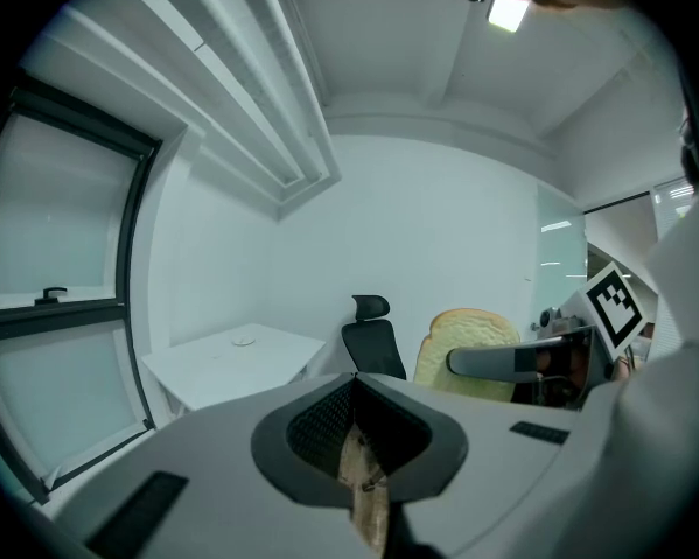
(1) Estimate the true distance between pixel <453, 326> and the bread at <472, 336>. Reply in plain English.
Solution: Somewhere around 0.02 meters.
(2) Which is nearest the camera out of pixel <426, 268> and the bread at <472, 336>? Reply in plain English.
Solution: The closer one is the bread at <472, 336>.
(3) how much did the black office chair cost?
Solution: i can't tell the chair's price from a photo.
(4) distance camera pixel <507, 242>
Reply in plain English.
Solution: Somewhere near 1.15 meters.
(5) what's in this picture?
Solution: a fisheye view of a white room with a window on the left, a white table, a black office chair, a cushion that looks like a slice of bread, and a gripper with a black and white square marker off to the right.
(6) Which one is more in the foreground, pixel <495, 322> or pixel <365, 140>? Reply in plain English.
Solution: Should be pixel <495, 322>.
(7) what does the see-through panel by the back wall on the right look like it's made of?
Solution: glass, by the look of it
